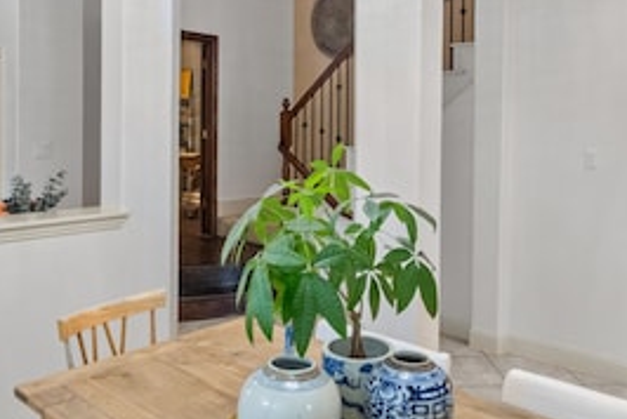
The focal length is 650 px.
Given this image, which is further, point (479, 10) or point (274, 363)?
point (479, 10)

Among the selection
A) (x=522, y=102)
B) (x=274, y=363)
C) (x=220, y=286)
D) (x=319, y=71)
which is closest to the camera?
(x=274, y=363)

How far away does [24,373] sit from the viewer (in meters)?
2.89

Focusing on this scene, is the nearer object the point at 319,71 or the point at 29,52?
the point at 29,52

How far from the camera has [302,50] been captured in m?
7.57

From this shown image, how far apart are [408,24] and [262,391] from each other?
2191mm

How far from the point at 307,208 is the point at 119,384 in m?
0.82

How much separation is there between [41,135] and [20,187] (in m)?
1.51

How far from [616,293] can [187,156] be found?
16.2ft

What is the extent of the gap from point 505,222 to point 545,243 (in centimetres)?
28

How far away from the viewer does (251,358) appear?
201cm

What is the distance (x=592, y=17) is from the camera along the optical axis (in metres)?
3.68

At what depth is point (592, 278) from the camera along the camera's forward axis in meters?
3.87

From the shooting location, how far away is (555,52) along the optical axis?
12.7ft

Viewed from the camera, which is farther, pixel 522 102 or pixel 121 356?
pixel 522 102

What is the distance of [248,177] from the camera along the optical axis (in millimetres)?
7457

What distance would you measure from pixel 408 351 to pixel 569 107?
2857 millimetres

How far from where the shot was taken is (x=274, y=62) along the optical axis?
24.8 feet

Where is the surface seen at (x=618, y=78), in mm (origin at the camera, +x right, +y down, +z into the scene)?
(1776, -770, 3627)

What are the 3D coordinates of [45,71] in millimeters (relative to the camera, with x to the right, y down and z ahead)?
(-1854, -980, 4467)

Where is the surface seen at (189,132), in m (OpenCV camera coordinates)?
(-1.41, -0.92, 7.41)

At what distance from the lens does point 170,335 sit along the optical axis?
137 inches

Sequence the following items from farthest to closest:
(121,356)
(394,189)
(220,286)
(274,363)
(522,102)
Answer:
(220,286) → (522,102) → (394,189) → (121,356) → (274,363)
